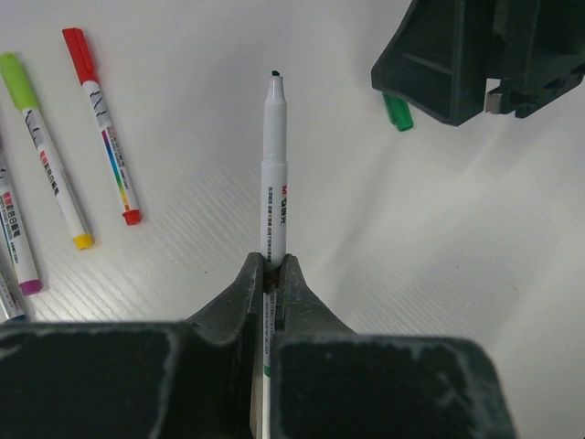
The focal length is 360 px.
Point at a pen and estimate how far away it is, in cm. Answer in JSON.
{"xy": [74, 36], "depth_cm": 23.7}
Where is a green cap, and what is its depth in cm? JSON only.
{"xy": [21, 96], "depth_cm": 23.1}
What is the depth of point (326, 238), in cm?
23.6
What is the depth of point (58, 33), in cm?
24.6
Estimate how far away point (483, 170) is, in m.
0.247
